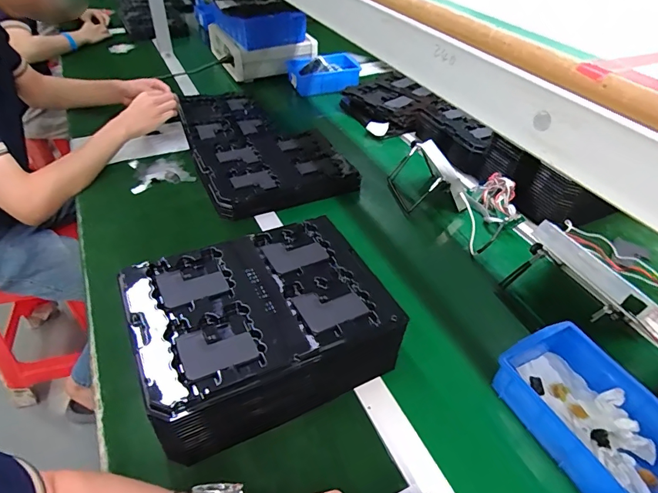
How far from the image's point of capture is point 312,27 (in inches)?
49.42

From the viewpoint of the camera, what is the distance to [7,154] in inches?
29.23

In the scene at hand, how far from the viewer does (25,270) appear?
91.5 cm

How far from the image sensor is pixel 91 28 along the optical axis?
4.535 ft

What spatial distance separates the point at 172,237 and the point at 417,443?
548mm

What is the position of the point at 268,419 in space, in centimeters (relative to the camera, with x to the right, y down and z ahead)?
(-7.1, 20.3, 49.4)

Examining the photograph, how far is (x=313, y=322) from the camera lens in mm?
486

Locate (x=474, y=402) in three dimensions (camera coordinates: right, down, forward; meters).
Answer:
(0.197, 0.211, 0.571)

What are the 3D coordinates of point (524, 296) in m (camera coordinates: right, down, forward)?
(0.334, 0.086, 0.722)

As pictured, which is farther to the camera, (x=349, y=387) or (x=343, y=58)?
(x=343, y=58)

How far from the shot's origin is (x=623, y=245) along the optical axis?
30.67 inches

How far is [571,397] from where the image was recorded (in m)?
0.540

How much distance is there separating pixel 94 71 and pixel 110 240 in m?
0.928

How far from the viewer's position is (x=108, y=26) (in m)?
1.492

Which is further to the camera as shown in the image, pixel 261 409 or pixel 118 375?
pixel 118 375

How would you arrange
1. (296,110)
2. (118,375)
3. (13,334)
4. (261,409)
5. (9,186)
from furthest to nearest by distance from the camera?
(13,334), (296,110), (9,186), (118,375), (261,409)

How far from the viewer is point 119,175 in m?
0.864

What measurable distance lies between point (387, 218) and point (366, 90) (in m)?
0.497

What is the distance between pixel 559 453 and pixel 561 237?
0.996ft

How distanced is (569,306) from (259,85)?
3.317 ft

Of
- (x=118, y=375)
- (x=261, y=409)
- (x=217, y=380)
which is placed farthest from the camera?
(x=118, y=375)

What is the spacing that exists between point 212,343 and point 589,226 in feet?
2.604
